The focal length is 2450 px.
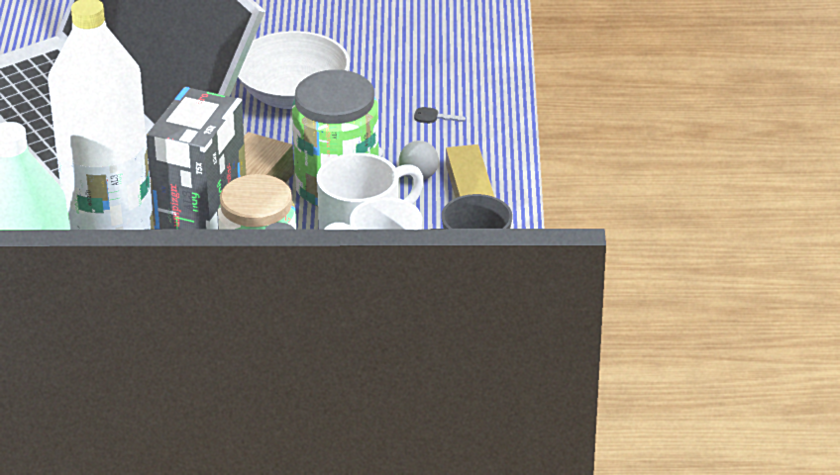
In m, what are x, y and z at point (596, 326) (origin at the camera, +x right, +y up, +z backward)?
(0.133, -0.067, -1.845)

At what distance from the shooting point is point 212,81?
2.598m

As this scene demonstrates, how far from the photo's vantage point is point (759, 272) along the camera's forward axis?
382.0cm

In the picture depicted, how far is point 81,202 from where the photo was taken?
2.411m

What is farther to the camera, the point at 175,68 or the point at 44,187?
the point at 175,68

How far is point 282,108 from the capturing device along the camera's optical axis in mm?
2711

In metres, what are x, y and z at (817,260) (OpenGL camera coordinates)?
(0.624, -0.036, -3.843)

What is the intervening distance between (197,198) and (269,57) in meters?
0.366

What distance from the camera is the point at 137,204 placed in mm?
2427

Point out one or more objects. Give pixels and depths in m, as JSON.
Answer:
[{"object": "jar", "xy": [331, 124], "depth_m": 2.512}, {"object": "key", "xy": [433, 115], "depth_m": 2.710}]

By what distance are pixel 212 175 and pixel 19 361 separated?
60.2cm

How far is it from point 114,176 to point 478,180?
16.04 inches

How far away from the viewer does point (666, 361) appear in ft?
11.986

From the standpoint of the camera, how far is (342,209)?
97.31 inches

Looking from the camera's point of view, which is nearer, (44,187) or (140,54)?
(44,187)

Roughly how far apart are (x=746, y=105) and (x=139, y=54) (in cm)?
171.4

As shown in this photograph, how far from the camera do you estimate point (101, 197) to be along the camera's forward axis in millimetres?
2402

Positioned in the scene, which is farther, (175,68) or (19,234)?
(175,68)
